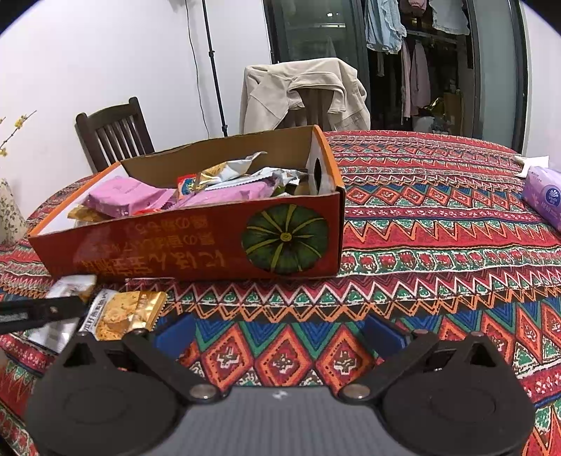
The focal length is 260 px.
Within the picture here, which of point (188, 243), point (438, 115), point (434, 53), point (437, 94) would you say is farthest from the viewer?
point (438, 115)

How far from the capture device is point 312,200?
0.502 feet

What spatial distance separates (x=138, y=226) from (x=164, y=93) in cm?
141.8

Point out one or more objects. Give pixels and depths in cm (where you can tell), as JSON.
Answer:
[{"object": "purple tissue pack", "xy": [543, 196]}, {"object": "beige jacket", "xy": [318, 80], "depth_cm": 90.6}, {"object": "white tissue", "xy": [533, 161]}]

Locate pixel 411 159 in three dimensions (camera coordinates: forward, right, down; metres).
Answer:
(0.385, 0.222, -0.160)

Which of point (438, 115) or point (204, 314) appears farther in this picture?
point (438, 115)

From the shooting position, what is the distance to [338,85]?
0.89 metres

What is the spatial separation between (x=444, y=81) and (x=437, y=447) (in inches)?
158.82

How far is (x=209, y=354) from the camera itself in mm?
152

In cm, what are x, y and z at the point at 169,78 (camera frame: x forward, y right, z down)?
(115.1, -64.4, -100.8)

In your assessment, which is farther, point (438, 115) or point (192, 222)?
point (438, 115)

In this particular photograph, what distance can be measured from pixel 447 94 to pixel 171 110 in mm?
3509

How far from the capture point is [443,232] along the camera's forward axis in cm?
22.1

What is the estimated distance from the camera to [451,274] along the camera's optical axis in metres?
0.18

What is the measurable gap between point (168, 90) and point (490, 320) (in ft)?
5.33

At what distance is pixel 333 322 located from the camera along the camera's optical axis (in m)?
0.16

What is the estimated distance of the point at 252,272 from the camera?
194 mm

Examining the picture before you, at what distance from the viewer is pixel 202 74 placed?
137.3 centimetres
